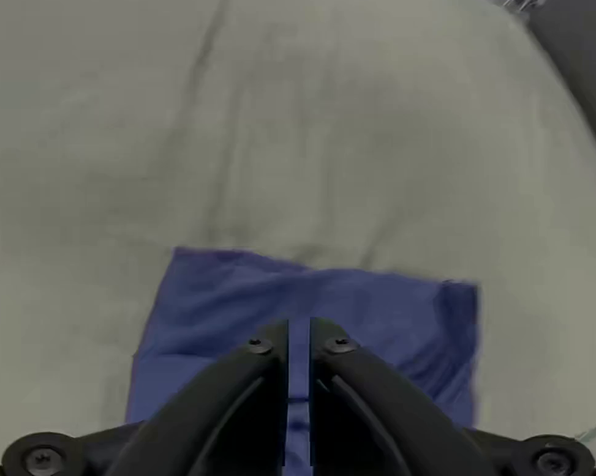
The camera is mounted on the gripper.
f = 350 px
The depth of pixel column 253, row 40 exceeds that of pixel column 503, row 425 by 6.0 centimetres.
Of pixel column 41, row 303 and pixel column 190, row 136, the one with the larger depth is pixel column 190, row 136.
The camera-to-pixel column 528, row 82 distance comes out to 72.8 centimetres.
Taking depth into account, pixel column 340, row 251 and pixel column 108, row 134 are 21.5 centimetres apart.
